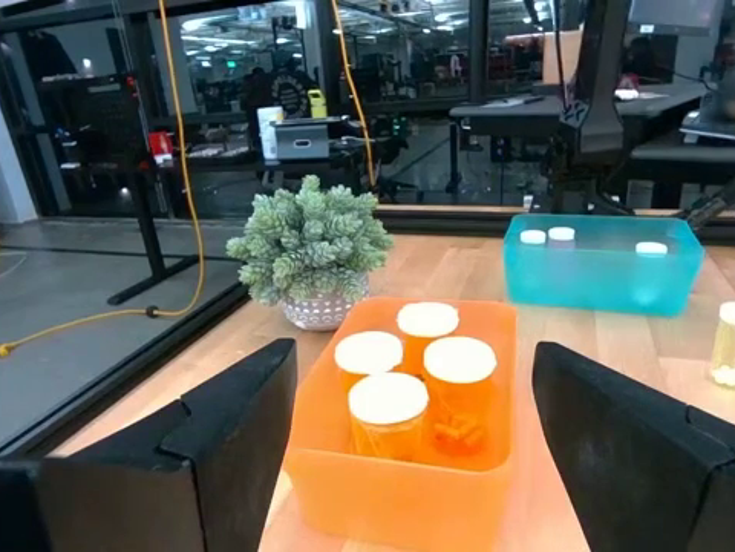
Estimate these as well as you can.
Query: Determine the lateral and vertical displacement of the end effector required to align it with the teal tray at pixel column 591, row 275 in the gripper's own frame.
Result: Right by 0.20m, down by 0.10m.
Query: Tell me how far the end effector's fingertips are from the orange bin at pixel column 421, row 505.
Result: Roughly 0.17m.
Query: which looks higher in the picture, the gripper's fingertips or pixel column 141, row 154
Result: Pixel column 141, row 154.
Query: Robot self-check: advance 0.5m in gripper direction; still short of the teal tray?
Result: Nope.
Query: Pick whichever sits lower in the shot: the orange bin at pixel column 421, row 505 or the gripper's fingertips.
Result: The orange bin at pixel column 421, row 505.
